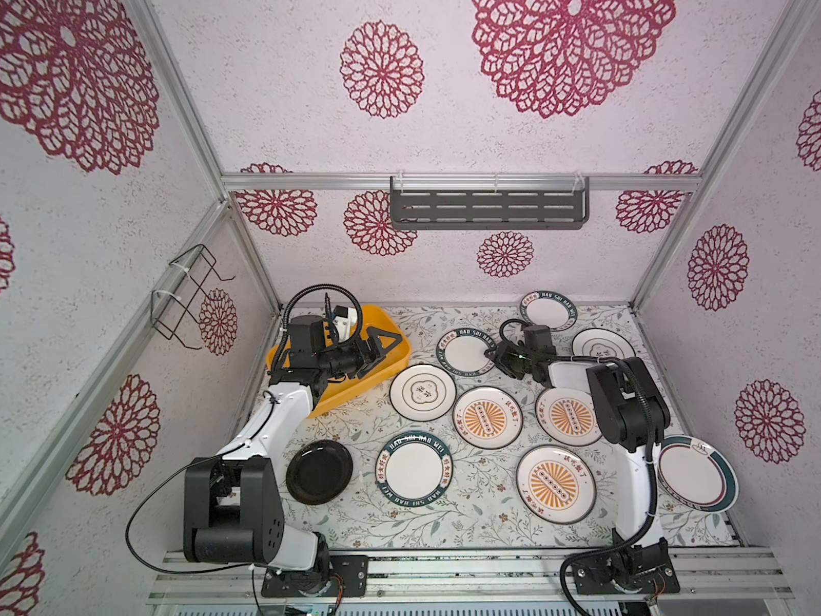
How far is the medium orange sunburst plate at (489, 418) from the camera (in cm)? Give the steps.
Physical size ≈ 17.3 cm
Edge pixels: (466, 441), (512, 395)
Apparent size = √((512 - 466)² + (441 - 395)²) = 65 px
Focal length ≈ 380 px
Distance = focal length · physical size / apparent size = 380 · 17.3 / 65 = 101.1 cm
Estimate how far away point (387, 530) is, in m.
0.815
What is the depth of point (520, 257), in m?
1.168
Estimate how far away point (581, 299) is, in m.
1.293
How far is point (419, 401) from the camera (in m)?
1.006
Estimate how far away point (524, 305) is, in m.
1.236
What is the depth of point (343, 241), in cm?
110.9
